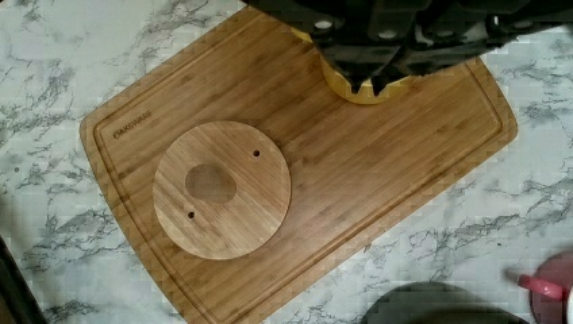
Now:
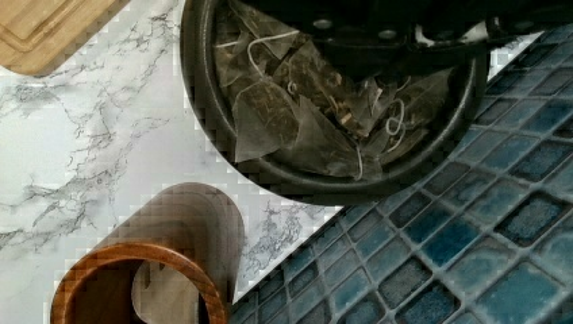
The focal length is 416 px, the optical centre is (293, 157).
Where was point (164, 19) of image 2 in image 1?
[319, 309]
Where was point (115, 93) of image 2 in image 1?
out of view
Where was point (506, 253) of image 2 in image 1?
out of view
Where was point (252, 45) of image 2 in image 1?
out of view
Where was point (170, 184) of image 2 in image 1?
out of view
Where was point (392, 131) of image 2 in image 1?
out of view
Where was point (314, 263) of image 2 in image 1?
out of view
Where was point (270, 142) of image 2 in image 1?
out of view
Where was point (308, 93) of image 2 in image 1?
out of view
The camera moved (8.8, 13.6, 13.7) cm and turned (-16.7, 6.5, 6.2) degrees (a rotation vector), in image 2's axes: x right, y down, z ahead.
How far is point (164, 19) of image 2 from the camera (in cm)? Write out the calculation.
In image 1: (319, 309)
Lens distortion: small
Corrected for the turn = (319, 309) rotated by (16.7, -6.5, -6.2) degrees = (280, 181)
Disparity in y = 181 - 19 = 162 px
Pixels from centre = 181 - 157 = 24 px
Depth = (focal length × move down - pixels from centre × move ahead) / disparity = (416 × 13.6 - 24 × 13.7) / 162 = (5657.6 - 328.8) / 162 = 5328.8 / 162 = 32.9 cm
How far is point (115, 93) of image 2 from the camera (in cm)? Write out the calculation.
In image 1: out of view, so can't triangulate
Depth ≈ 33.9 cm
